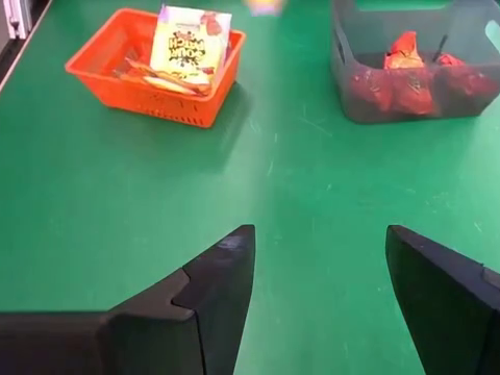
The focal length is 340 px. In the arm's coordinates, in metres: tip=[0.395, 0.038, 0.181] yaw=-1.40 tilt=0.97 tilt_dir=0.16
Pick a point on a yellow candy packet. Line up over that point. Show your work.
Yellow candy packet: pixel (191, 38)
Where the gripper would land: (305, 349)
Offset right in the image ≈ -0.119 m
Offset up in the image ≈ 0.274 m
Image right, in the arm's axes = (cos(yaw), sin(yaw)) = (cos(-1.40), sin(-1.40)) = (0.170, -0.985)
Image up, in the arm's axes = (-sin(yaw), cos(yaw)) = (0.985, 0.170)
Move = offset right × image right + offset up × image up = -0.119 × (0.170, -0.985) + 0.274 × (0.985, 0.170) = (0.250, 0.164) m
Target = tip + move = (0.395, 0.038) + (0.250, 0.164) = (0.645, 0.202) m
Distance to move = √(0.250² + 0.164²) = 0.299 m
Already lined up (within 0.02 m)? 0.299 ≥ 0.02, so no
